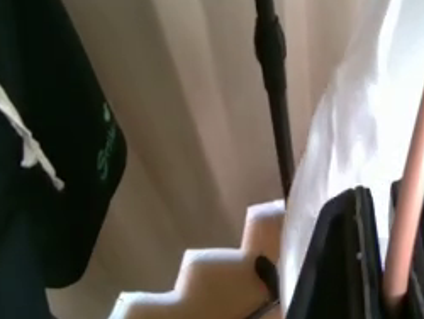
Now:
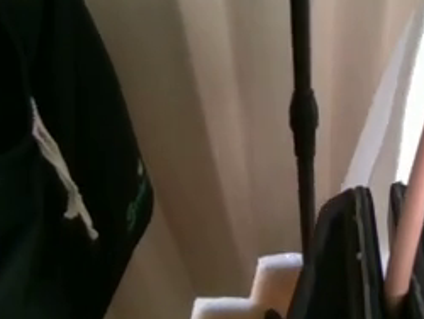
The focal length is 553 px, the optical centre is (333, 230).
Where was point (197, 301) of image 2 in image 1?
[186, 252]
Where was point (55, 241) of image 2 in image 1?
[16, 193]
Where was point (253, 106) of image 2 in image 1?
[222, 42]
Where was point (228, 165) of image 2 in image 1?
[201, 108]
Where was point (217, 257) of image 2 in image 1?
[203, 208]
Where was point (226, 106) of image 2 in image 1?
[193, 43]
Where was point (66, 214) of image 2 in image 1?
[24, 163]
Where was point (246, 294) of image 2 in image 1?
[237, 244]
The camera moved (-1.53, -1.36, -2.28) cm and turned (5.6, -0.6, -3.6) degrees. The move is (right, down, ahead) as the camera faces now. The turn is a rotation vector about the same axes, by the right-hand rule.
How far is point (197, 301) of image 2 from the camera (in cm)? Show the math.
In image 1: (186, 252)
Lens distortion: small
Without the rotation = (186, 252) rotated by (-5.6, 0.6, 3.6) degrees = (188, 297)
Shift in x = 188 − 197 = -9 px, too small to triangulate
Depth ≈ 123.9 cm
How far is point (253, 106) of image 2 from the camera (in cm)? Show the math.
In image 1: (222, 42)
Lens distortion: small
Without the rotation = (222, 42) rotated by (-5.6, 0.6, 3.6) degrees = (241, 95)
Shift in x = 241 − 253 = -12 px
Pixels from centre = 241 − 333 = -92 px
Depth = (focal length × move right − pixels from centre × move ahead) ÷ shift = (553 × (-1.53) − (-92) × (-2.28)) ÷ (-12) = (-846.09 − 209.76) ÷ (-12) = -1055.85 ÷ (-12) = 88.0 cm
